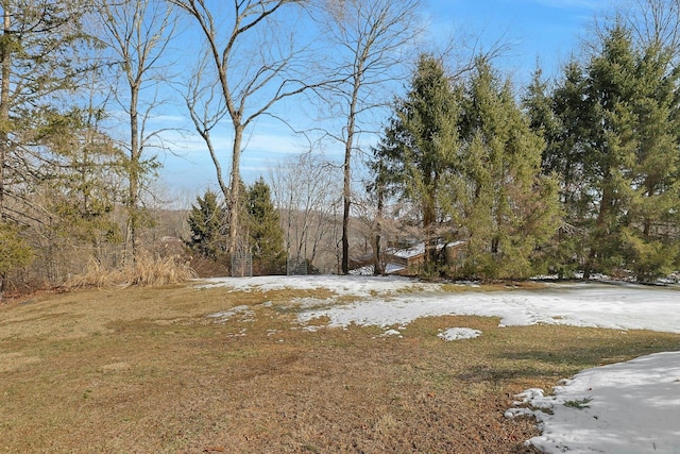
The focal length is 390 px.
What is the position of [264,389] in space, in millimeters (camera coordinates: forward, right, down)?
(3428, -666, 1425)

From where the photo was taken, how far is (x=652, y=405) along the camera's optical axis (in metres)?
2.44

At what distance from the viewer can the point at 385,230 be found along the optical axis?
11.1 meters

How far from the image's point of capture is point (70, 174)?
877 cm

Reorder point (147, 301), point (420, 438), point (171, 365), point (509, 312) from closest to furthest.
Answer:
point (420, 438) → point (171, 365) → point (509, 312) → point (147, 301)

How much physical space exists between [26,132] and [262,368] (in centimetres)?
779

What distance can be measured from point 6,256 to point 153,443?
7.78 m

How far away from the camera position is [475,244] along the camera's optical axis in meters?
9.54

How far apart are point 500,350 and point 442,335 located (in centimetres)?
94

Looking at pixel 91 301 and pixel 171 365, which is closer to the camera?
pixel 171 365

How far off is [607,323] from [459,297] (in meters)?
2.61

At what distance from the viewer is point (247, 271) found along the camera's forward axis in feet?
58.2

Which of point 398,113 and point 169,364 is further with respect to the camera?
point 398,113

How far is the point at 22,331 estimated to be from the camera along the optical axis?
631 cm

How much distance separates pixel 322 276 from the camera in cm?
1093

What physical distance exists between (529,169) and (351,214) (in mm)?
5816

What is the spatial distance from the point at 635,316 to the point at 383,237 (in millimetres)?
7095

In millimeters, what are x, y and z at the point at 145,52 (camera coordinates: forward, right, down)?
(14242, -7101, -6347)

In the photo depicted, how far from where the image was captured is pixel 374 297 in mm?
8086

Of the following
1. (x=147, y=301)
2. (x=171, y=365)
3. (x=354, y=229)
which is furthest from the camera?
(x=354, y=229)

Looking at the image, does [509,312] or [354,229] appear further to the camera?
[354,229]

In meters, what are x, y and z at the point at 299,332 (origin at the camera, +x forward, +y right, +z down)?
(5.72, -0.60, 1.54)

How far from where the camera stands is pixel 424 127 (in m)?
10.8
